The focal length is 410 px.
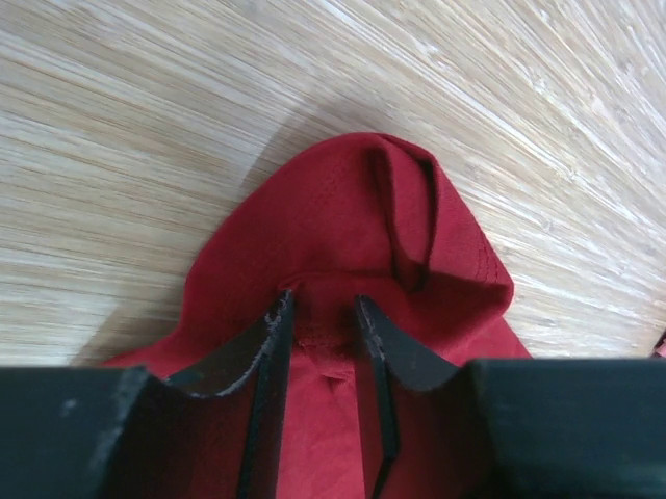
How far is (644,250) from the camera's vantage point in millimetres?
300

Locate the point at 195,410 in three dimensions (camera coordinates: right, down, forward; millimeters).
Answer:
(-15, 18, 45)

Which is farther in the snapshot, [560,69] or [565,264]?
[565,264]

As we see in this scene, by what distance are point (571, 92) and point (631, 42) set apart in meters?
0.04

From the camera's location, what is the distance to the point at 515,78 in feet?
0.55

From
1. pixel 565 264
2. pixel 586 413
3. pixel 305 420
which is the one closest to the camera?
pixel 586 413

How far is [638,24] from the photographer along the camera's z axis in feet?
0.63

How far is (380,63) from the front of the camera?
13.5cm

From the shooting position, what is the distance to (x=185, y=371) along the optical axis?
0.08 m

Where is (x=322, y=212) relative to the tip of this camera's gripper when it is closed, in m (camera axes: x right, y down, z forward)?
(-0.001, -0.032, -0.009)

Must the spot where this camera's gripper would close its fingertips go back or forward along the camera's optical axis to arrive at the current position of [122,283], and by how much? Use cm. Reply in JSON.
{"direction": "back", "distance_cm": 2.7}

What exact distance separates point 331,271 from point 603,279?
0.23 meters

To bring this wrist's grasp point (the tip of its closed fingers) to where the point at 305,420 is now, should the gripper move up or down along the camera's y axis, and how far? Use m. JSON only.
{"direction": "down", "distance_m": 0.056}

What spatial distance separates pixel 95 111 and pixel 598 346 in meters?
0.38

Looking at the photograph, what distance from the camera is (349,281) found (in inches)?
6.00

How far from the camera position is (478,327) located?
0.17 metres

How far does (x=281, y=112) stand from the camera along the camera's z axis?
0.411 ft

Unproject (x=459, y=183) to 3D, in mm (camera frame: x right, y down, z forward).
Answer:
(54, -29, 176)

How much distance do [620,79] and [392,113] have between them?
5.56 inches

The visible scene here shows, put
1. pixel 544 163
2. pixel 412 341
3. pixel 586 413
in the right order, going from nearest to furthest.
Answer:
pixel 586 413 < pixel 412 341 < pixel 544 163

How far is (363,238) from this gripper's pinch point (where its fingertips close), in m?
0.03

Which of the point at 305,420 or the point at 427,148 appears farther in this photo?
the point at 305,420

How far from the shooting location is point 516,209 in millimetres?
203

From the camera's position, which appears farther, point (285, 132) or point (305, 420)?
point (305, 420)

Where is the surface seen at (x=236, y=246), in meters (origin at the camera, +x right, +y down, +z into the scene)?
(-0.031, -0.002, 0.131)

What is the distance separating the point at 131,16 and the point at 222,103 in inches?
1.14

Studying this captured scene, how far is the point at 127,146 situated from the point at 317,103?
0.189ft
